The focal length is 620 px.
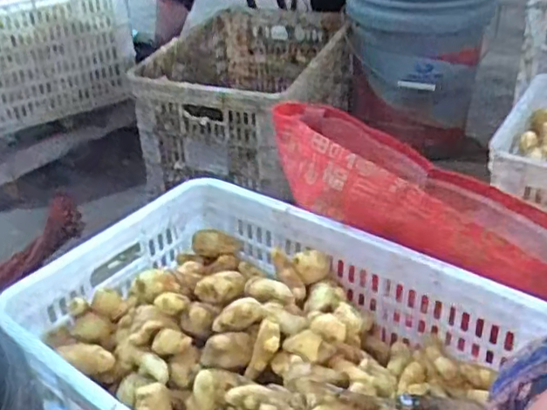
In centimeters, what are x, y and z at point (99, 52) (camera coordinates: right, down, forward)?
(-37.4, -32.6, 131.4)

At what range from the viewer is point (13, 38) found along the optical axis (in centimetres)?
120.5

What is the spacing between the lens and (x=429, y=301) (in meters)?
0.727

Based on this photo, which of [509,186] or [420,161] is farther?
[509,186]

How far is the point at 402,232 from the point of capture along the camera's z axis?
2.447 feet

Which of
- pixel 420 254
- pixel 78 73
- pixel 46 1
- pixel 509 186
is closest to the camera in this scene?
pixel 420 254

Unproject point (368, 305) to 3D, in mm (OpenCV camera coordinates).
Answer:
(118, 125, 786)

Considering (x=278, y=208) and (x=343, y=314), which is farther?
(x=278, y=208)

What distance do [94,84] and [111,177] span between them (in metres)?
0.223

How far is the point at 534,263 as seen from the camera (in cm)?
69.4

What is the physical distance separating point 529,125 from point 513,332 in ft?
1.684

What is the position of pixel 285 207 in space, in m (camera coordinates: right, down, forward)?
(0.015, 0.003, 0.803)

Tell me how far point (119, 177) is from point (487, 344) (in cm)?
97.6

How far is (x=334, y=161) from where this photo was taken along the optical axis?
76.9 centimetres

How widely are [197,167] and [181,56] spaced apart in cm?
33.7

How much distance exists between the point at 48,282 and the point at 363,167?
0.397m

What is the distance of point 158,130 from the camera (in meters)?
1.207

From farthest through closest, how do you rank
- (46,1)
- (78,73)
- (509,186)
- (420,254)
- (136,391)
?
(78,73) > (46,1) > (509,186) > (420,254) > (136,391)

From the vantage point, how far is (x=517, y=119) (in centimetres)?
104.0

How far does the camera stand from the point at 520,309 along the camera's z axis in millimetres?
657

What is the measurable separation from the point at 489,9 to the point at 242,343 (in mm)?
1221

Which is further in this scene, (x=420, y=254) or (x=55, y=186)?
(x=55, y=186)

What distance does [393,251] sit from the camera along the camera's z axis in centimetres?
73.3
